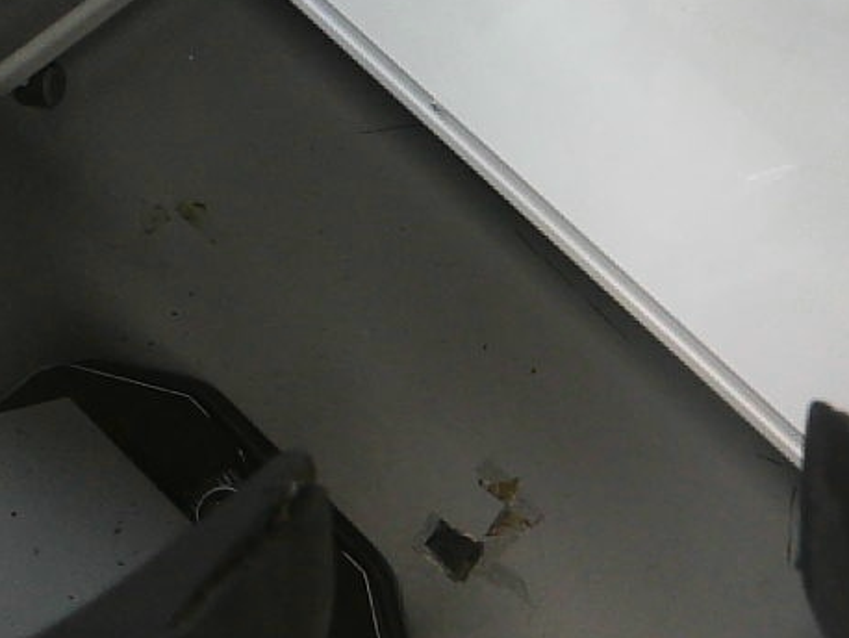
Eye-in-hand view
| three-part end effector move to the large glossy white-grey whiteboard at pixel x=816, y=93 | 4.1 in right; 0.1 in up; 11.1 in forward |
